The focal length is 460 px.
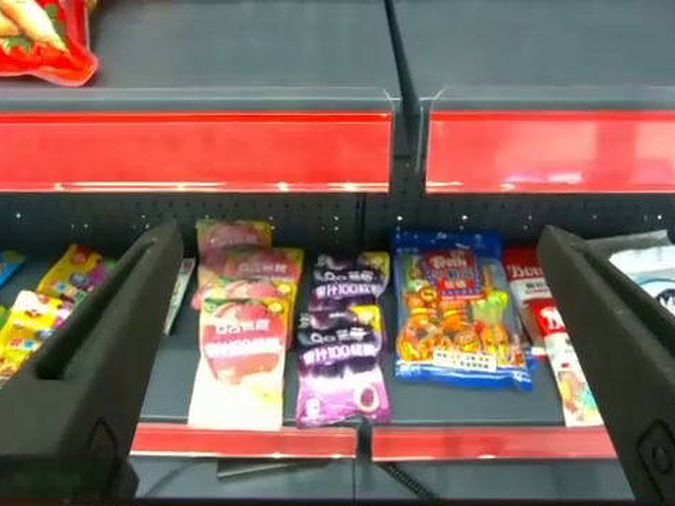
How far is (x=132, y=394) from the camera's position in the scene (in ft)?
0.301

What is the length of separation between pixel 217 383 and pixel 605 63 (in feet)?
1.562

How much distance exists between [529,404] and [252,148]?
470mm

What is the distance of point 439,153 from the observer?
230 millimetres

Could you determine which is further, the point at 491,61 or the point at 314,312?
the point at 314,312

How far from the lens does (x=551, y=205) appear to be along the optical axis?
0.657 meters

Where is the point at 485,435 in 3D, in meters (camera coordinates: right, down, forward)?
(0.169, 0.208, 0.525)

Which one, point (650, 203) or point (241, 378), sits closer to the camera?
point (241, 378)

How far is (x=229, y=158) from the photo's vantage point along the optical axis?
232 millimetres

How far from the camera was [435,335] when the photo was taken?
0.564 m

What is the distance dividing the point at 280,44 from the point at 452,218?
452mm

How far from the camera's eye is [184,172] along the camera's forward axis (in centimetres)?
23.6

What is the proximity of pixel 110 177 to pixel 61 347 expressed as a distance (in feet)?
0.588

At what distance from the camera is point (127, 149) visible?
0.763ft

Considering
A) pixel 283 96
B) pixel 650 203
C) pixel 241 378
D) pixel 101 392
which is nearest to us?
pixel 101 392

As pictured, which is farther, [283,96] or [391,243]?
[391,243]

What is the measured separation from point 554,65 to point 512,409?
1.351 feet

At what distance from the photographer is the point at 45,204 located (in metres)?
0.642

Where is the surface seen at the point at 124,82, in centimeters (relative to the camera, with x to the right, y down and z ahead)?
(-11.2, -9.0, 24.2)

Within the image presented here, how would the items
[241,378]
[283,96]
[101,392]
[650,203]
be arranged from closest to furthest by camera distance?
1. [101,392]
2. [283,96]
3. [241,378]
4. [650,203]

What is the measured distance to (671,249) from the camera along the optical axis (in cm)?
63.0

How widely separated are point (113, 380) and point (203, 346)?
0.497 metres

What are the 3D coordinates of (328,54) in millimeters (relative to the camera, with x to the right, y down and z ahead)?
(-5, -110, 258)
